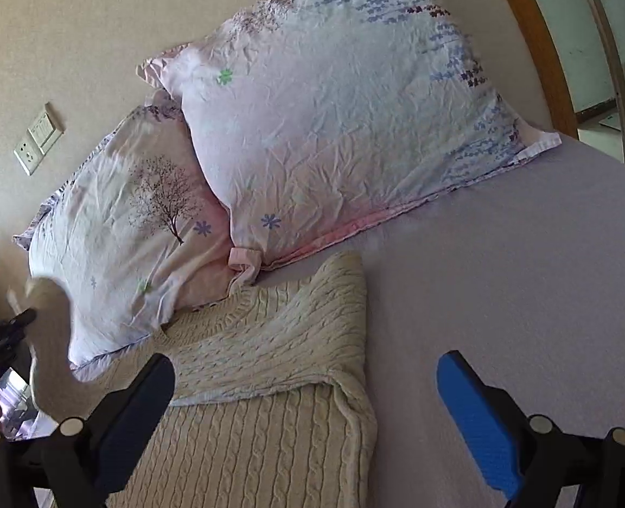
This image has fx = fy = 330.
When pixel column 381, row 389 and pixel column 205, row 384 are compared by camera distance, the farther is pixel column 205, row 384.
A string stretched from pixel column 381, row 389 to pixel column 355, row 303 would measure 99 millimetres.
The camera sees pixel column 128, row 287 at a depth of 479 millimetres.
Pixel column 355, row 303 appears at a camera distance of 307 millimetres.
